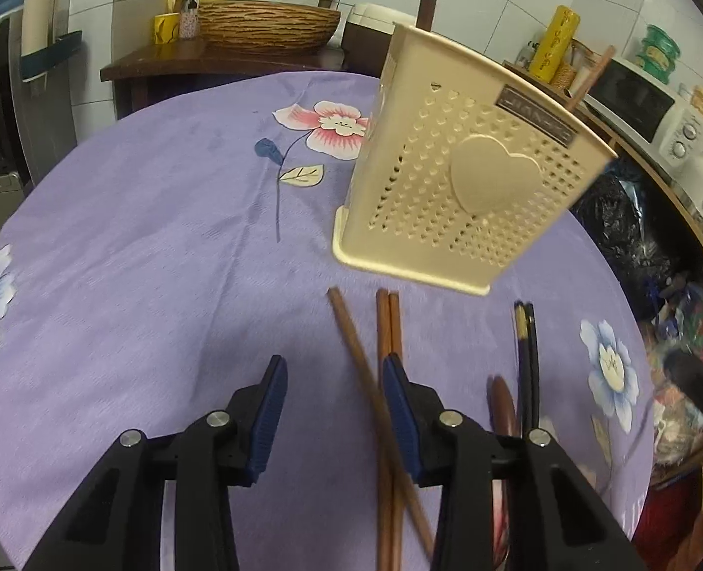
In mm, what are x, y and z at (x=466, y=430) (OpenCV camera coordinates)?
(31, 39, 71)

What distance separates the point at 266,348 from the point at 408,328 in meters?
0.090

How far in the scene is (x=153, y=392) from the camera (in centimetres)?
12.2

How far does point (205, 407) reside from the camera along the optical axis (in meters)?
0.128

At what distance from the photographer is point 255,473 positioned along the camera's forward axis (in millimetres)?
63

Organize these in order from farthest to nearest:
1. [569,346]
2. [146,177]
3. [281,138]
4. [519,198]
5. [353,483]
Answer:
1. [281,138]
2. [569,346]
3. [146,177]
4. [519,198]
5. [353,483]

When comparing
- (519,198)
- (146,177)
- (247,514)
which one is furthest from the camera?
(146,177)

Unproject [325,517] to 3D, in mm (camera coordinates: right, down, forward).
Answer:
(-11, 111, 114)

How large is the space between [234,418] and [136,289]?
0.407 feet

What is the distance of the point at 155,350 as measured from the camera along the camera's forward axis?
5.30 inches

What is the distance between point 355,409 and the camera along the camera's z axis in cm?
15.2

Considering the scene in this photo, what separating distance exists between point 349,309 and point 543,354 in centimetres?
17.2

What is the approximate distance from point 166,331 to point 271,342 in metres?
0.060

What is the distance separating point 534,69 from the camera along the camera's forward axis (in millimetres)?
752

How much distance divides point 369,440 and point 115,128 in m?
0.395

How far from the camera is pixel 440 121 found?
0.124 meters

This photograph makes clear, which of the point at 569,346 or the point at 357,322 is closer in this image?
the point at 357,322

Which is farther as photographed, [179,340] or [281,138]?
[281,138]

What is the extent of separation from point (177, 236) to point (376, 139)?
14.1 cm

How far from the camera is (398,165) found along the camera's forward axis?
14.6 centimetres

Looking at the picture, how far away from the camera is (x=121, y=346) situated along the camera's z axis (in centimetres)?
12.8

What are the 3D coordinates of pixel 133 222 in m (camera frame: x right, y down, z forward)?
(-0.156, -0.045, 0.174)

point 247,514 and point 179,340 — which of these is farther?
point 179,340
